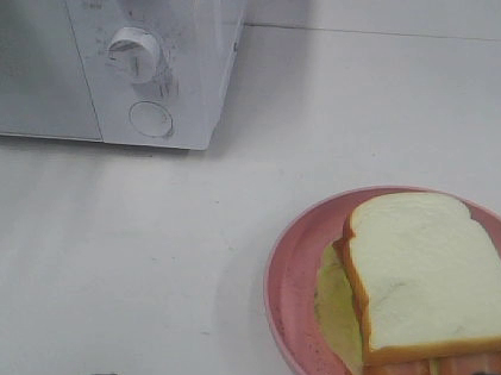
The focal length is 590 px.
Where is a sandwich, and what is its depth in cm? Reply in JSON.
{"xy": [415, 286], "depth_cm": 38.7}
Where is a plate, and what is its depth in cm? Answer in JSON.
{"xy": [296, 255], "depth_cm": 44.9}
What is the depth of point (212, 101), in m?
0.508
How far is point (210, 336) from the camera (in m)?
0.420
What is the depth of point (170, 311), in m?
0.432
